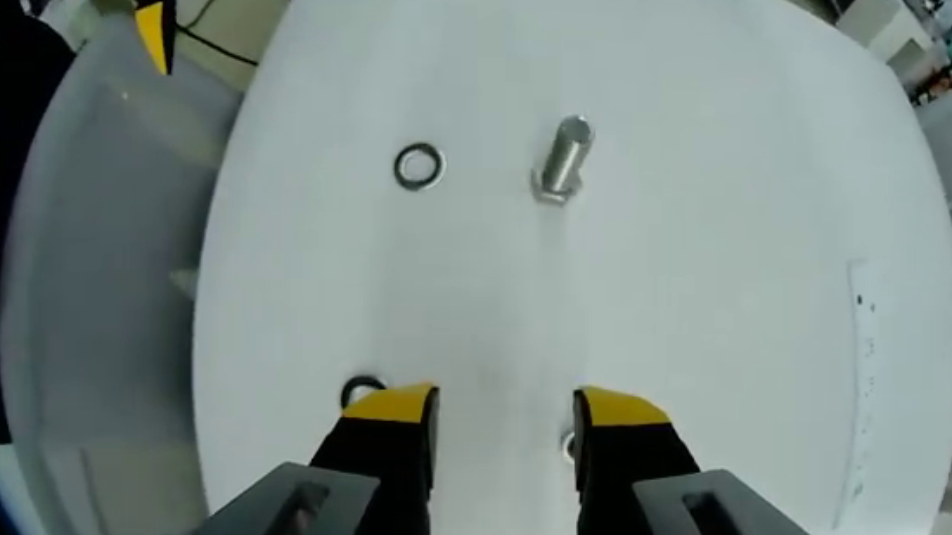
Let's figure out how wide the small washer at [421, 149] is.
34 millimetres wide.

